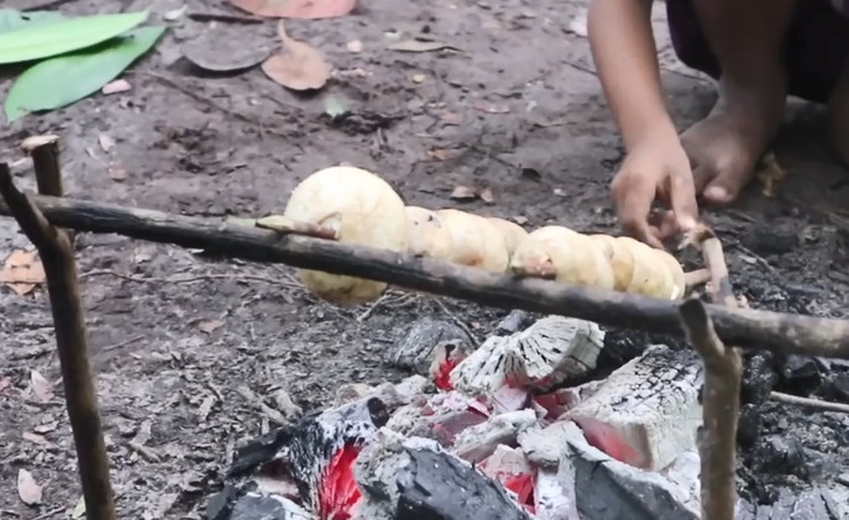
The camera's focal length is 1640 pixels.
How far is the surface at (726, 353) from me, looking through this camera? 1.076 m
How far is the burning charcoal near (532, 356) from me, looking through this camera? 1.515 m
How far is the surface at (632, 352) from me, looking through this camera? 1.564 m
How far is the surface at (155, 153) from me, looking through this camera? 2.189 m
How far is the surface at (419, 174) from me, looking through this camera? 2.155 m
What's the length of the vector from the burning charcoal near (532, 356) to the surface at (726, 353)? 0.451 m
